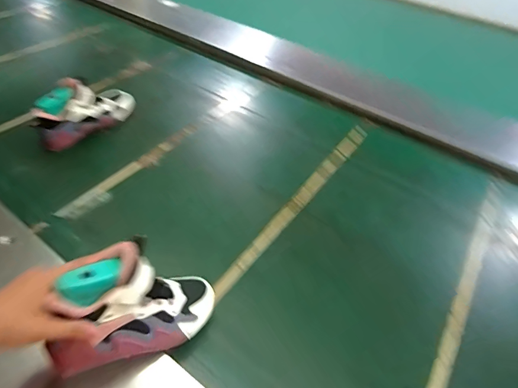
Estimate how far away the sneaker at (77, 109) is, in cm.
85.8
